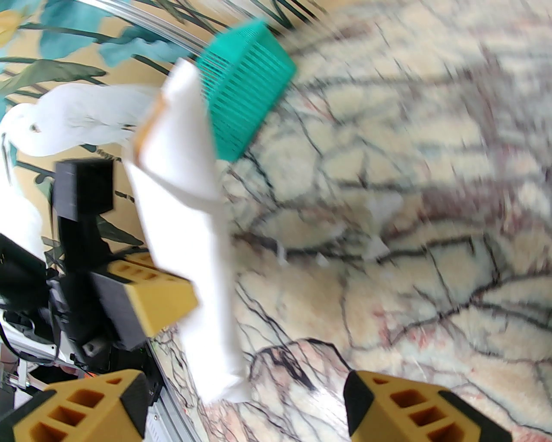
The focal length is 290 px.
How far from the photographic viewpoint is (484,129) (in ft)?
0.49

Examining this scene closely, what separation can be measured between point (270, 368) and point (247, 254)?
14.5 centimetres

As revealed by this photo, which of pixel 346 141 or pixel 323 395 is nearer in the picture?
pixel 323 395

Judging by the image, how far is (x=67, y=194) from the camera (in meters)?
0.17

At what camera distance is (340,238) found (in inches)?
9.66

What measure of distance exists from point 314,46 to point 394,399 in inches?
19.08

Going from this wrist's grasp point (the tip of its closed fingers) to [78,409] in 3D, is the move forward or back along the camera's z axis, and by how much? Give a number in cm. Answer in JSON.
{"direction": "back", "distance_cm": 3.6}

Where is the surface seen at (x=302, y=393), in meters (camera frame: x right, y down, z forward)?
(0.046, 0.144, 0.211)

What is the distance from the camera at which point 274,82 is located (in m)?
0.40

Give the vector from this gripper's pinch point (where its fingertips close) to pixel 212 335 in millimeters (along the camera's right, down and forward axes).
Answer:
(-23, 15, 66)

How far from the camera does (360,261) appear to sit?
0.22 metres

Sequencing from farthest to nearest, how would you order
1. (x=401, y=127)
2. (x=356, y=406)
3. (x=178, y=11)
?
(x=178, y=11)
(x=401, y=127)
(x=356, y=406)

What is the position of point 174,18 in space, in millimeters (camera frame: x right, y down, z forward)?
(-203, -560, 618)

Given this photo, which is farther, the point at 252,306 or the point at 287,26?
the point at 287,26

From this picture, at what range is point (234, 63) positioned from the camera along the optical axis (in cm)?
34.5

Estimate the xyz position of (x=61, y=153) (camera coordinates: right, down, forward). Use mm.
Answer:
(-486, -183, 615)

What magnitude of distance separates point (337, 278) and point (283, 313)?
0.07 metres

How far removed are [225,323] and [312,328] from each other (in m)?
0.11

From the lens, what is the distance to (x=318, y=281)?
0.25 m

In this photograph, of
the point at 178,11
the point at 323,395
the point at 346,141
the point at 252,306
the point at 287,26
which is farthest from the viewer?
the point at 178,11

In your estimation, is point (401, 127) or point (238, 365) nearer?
point (238, 365)

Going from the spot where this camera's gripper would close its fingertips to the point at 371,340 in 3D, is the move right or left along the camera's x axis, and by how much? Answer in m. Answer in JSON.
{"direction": "right", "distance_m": 0.087}

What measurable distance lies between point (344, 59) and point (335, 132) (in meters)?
0.13

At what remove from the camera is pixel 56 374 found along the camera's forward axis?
1007 mm

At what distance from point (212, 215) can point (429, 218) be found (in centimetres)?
15.4

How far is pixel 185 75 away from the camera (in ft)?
0.44

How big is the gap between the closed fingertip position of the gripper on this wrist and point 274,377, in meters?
0.18
